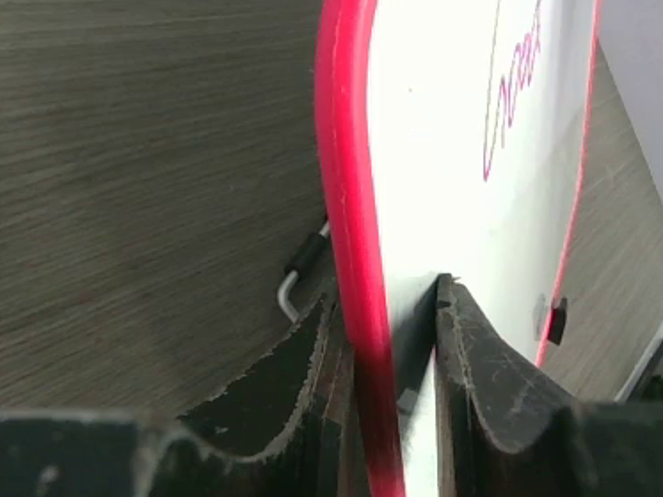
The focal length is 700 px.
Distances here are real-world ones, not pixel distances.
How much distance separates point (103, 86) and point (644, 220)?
59.6cm

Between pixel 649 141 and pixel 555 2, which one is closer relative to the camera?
pixel 555 2

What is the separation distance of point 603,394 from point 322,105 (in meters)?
0.50

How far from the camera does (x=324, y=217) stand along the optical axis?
355 mm

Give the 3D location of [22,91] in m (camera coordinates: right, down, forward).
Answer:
(-0.110, -0.057, 0.259)

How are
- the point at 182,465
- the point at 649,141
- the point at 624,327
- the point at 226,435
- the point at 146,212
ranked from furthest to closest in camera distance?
the point at 649,141 → the point at 624,327 → the point at 146,212 → the point at 226,435 → the point at 182,465

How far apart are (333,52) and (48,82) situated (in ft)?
0.69

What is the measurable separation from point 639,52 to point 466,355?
2.541 feet

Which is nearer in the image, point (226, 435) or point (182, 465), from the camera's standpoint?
point (182, 465)

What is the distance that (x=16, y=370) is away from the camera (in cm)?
23.5

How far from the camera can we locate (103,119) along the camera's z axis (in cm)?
28.0

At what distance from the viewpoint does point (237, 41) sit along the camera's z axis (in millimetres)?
342

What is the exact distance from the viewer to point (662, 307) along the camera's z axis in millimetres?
676

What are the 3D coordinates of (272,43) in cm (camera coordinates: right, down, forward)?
(-3.0, -10.6, 36.0)

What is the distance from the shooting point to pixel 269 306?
12.40 inches

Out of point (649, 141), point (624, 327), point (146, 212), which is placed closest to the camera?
point (146, 212)

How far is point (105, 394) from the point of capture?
0.830 ft

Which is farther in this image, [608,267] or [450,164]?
[608,267]

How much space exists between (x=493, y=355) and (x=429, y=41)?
54 mm

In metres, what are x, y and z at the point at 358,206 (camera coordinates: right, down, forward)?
(0.004, -0.006, 0.098)

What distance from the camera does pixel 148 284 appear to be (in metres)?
0.28

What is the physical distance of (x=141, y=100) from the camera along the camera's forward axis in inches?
11.59

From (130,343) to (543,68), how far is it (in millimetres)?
178
